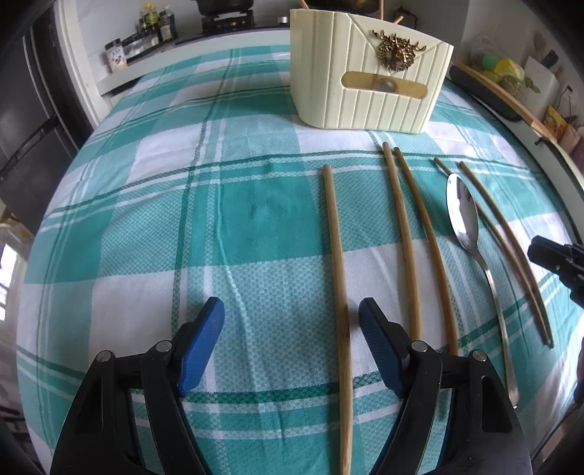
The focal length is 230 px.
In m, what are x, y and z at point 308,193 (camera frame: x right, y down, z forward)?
(0.014, -0.036, 0.165)

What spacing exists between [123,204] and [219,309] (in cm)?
14.5

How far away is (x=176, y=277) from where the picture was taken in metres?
0.13

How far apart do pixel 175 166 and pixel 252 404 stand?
201 mm

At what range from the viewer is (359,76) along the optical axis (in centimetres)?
15.9

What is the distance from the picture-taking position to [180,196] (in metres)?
0.17

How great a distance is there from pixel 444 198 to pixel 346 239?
0.362ft

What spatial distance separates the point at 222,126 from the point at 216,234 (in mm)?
142

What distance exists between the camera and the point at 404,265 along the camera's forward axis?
5.32 inches

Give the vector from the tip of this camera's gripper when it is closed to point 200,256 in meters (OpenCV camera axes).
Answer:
(-0.058, -0.025, 0.007)

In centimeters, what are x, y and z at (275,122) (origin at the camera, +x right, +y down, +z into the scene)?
(-1.6, -12.8, 21.8)

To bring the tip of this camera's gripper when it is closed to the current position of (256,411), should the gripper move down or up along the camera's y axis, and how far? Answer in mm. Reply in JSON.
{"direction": "down", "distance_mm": 54}

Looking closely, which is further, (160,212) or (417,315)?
(160,212)

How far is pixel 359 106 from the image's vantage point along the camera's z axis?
0.19 metres

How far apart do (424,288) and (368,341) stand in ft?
0.19

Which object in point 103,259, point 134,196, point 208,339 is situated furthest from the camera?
point 134,196

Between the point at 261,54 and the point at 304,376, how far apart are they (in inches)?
23.11

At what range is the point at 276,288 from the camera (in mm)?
129

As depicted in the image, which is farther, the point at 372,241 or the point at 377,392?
the point at 372,241

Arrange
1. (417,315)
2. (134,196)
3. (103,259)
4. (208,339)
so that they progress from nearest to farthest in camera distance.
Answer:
(208,339)
(417,315)
(103,259)
(134,196)

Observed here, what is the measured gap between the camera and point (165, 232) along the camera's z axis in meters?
0.15

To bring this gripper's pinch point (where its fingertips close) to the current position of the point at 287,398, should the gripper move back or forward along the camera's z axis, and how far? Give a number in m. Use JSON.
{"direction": "back", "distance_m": 0.033}

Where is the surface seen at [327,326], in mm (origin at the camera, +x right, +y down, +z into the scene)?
(20, 47, 118)

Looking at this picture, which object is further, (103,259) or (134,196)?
(134,196)

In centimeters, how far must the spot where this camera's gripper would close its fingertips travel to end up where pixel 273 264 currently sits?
2.4

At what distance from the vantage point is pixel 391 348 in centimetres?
7.4

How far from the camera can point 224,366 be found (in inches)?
4.15
